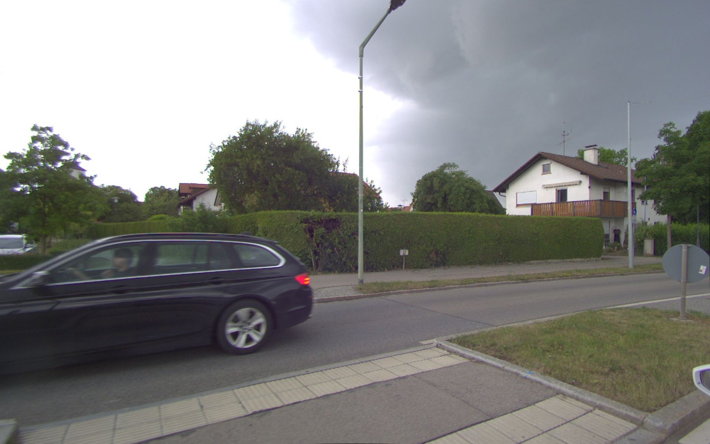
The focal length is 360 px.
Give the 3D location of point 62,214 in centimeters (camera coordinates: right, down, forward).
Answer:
(-1130, -39, 1394)

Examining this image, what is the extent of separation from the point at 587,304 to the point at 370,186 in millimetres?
11903

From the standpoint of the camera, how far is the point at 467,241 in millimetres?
14669

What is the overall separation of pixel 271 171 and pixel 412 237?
720cm

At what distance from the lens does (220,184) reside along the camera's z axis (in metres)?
15.9

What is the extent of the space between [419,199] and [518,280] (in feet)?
42.7

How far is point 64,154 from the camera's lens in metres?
14.6

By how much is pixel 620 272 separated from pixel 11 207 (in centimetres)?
2274

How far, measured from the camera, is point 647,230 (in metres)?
23.8

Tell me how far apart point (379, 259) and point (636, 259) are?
14834 mm

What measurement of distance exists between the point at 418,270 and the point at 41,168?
45.4 ft

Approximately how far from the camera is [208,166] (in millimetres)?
16869

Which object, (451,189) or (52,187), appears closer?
(52,187)

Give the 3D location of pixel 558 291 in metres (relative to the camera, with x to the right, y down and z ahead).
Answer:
(4.90, 1.56, 8.90)

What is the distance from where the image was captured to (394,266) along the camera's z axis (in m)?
13.2

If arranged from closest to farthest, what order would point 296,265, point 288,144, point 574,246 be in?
point 296,265, point 288,144, point 574,246

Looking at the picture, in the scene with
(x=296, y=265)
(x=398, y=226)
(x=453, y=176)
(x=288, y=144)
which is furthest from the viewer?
(x=453, y=176)

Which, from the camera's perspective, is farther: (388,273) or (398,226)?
(398,226)

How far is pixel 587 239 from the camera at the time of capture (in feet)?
63.9

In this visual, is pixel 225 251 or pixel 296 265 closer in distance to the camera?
pixel 225 251

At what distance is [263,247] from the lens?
603cm

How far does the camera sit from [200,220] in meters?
13.6

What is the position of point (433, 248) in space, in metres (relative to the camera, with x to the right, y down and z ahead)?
(2.91, 0.88, 14.03)
